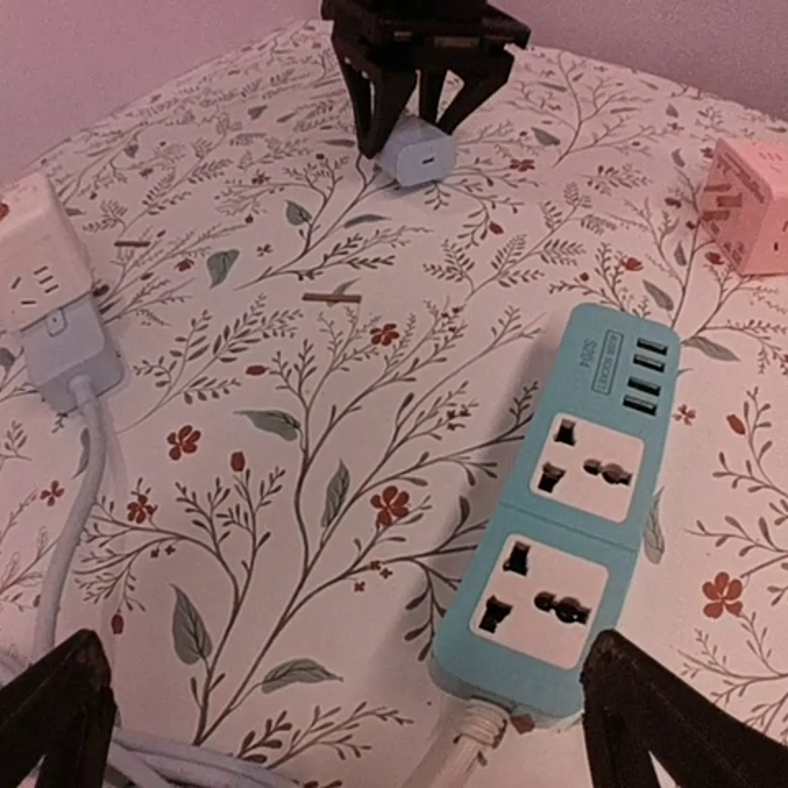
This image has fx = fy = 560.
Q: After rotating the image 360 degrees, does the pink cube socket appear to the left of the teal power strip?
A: no
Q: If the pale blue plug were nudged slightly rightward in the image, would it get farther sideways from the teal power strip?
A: no
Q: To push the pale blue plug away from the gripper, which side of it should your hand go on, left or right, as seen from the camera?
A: left
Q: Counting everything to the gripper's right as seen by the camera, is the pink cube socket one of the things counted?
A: yes
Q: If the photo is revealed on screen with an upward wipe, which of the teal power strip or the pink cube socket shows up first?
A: the teal power strip
